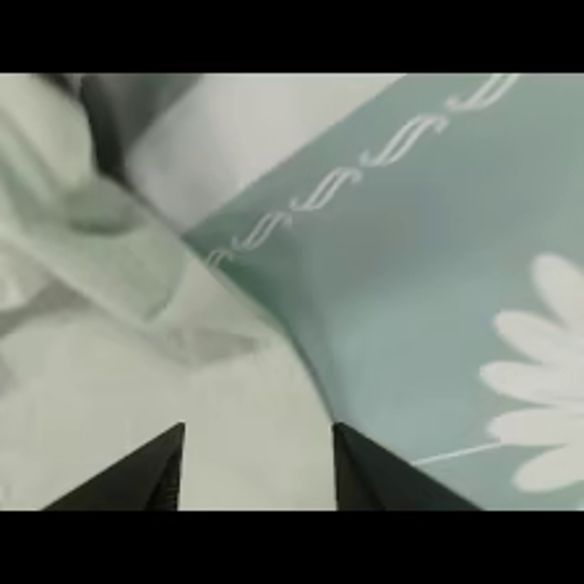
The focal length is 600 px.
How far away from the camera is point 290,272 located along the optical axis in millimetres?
262

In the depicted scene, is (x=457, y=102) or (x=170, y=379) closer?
(x=457, y=102)

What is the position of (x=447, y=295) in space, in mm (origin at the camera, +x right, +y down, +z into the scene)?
(72, -11, 223)

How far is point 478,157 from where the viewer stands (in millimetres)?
202

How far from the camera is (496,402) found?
0.224 m

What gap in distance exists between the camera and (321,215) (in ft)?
0.801

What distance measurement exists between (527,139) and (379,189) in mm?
53

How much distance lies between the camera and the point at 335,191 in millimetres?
238

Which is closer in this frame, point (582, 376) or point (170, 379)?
point (582, 376)

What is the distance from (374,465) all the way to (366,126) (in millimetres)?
129

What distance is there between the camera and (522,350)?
0.698ft

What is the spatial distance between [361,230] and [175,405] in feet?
0.499

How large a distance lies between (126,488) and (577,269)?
0.156 m

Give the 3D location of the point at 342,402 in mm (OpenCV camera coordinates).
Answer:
(40, 35, 266)

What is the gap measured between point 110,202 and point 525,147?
0.643ft

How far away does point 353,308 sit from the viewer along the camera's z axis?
0.815 ft

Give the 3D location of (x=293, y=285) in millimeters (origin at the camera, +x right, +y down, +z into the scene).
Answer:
(17, -17, 263)

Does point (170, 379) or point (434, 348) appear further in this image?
point (170, 379)

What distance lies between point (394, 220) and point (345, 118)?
0.043 m

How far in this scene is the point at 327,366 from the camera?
26.5 cm

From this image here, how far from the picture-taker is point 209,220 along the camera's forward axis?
0.280 metres
